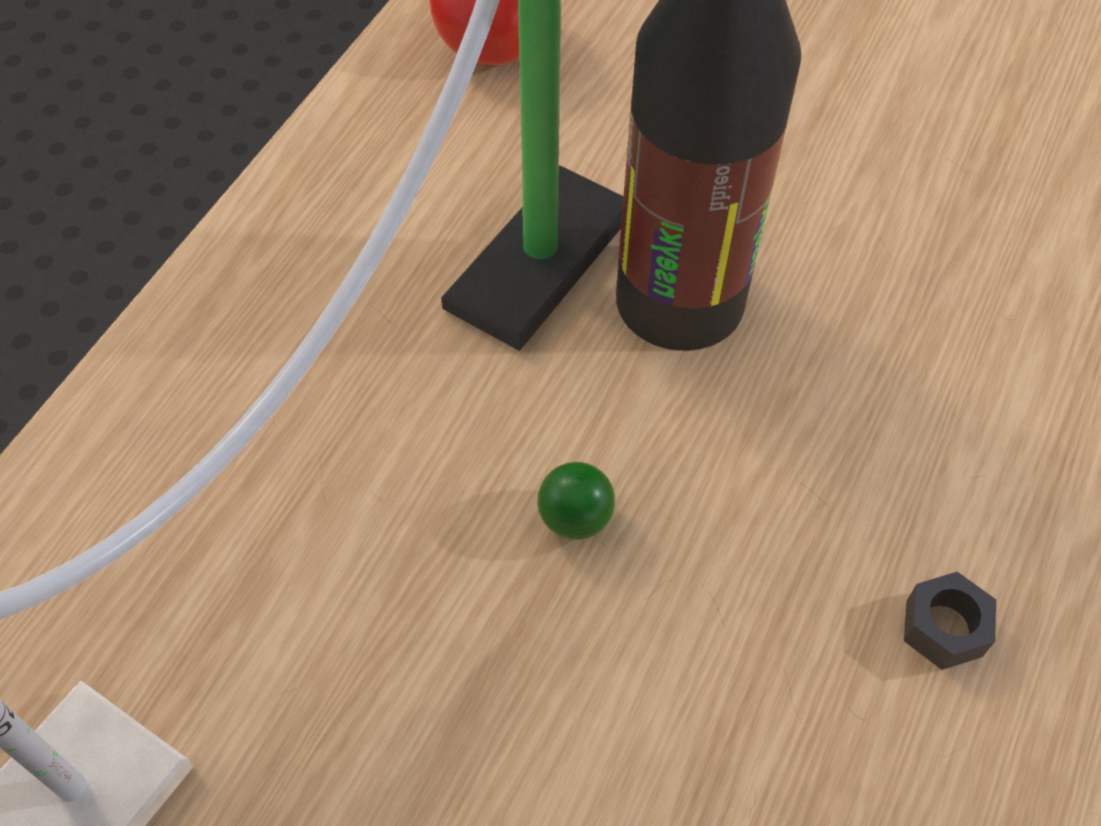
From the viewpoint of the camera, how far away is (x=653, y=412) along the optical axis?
680mm

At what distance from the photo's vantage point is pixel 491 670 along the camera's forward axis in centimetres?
60.0

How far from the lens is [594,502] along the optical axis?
61.0cm

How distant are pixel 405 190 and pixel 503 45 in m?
0.275

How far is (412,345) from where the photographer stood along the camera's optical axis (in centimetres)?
70.4

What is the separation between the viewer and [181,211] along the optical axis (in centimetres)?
174.0

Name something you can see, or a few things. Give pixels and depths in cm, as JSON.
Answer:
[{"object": "nut", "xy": [964, 604], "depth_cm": 60.8}]

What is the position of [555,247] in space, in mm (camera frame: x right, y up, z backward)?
(3, 96, -718)

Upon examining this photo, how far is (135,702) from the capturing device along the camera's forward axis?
59.0cm

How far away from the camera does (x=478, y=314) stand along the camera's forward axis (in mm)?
698

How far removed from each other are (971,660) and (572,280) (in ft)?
0.984

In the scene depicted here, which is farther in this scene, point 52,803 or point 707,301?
point 707,301

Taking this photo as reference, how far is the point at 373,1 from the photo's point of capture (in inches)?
78.03

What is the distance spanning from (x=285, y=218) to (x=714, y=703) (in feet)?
1.275

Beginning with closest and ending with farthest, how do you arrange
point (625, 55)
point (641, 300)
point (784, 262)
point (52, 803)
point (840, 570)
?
point (52, 803)
point (840, 570)
point (641, 300)
point (784, 262)
point (625, 55)

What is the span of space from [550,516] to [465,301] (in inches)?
6.01

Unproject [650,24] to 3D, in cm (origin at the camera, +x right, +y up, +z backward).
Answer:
(4.5, 17.5, -55.5)

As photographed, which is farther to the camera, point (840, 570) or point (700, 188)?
point (840, 570)
